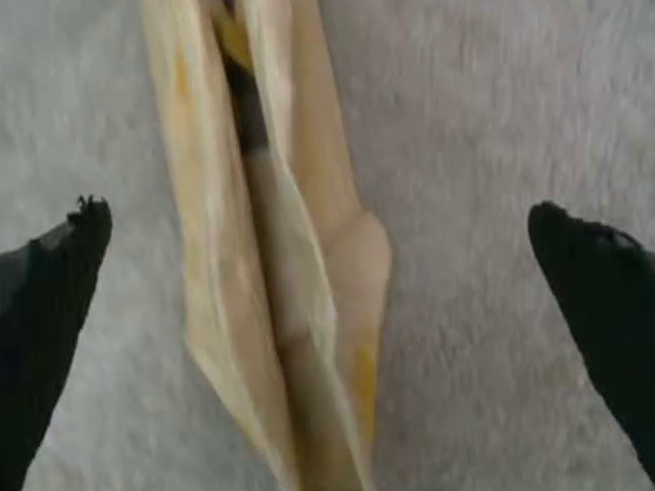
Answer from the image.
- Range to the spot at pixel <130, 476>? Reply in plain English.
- 207 mm from the camera.
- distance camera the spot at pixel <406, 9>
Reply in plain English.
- It's about 207 mm away.
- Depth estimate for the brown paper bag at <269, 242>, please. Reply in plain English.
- Maybe 167 mm.
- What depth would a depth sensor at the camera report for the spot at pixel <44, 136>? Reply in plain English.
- About 217 mm.
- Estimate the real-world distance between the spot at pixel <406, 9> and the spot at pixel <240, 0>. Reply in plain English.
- Approximately 72 mm.
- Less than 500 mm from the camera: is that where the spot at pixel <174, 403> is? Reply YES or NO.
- YES
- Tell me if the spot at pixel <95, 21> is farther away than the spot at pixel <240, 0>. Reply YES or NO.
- YES
